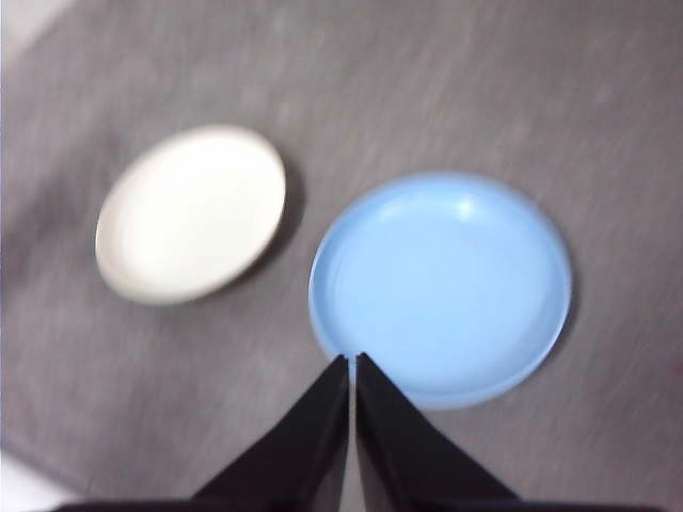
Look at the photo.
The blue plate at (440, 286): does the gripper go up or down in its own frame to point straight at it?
down
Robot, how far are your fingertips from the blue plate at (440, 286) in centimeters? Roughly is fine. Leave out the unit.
28
